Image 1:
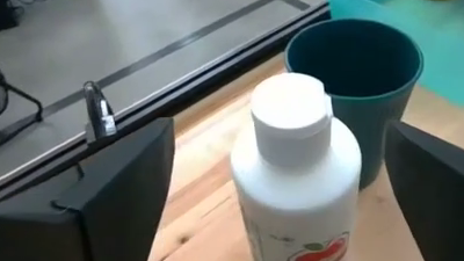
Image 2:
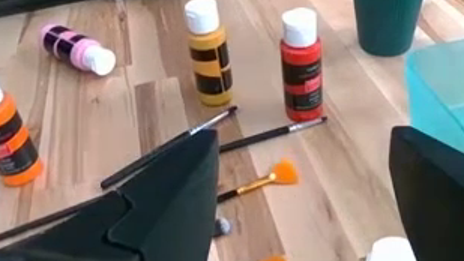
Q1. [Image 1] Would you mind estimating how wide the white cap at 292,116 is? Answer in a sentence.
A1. The white cap at 292,116 measures 2.5 cm across.

